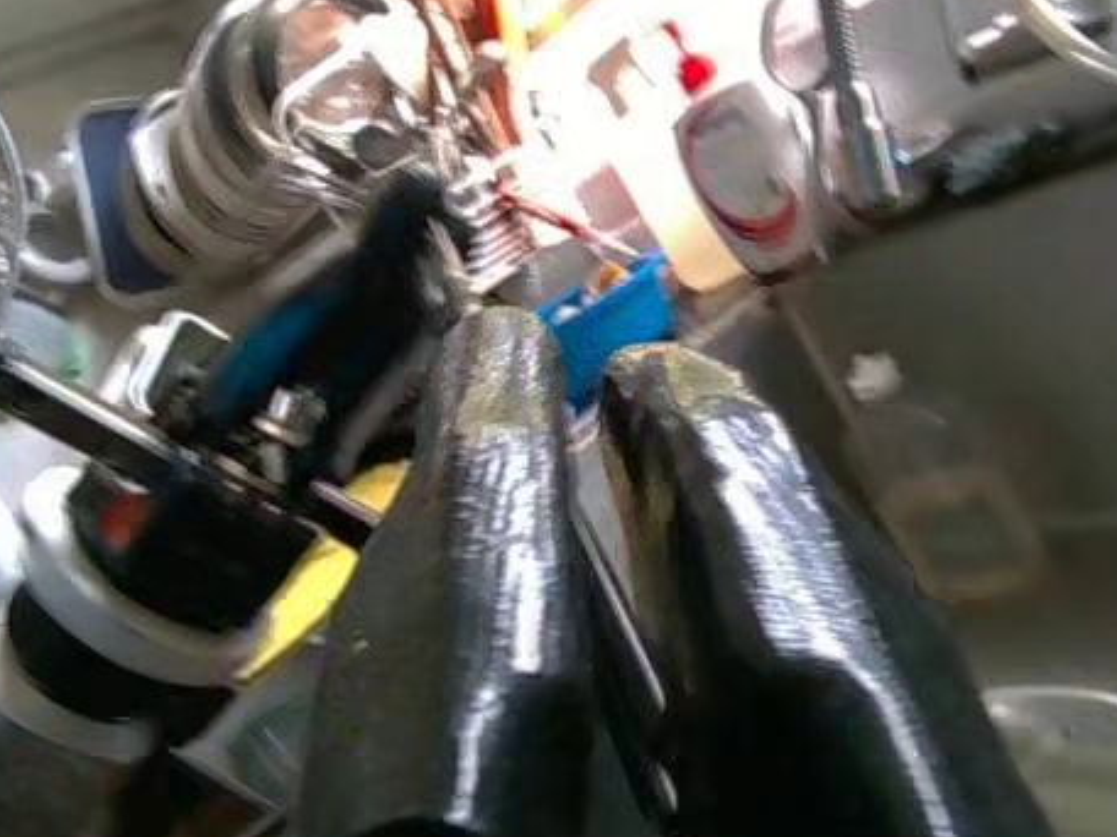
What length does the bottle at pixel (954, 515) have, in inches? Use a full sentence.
In real life, the bottle at pixel (954, 515) is about 7.1 in long.

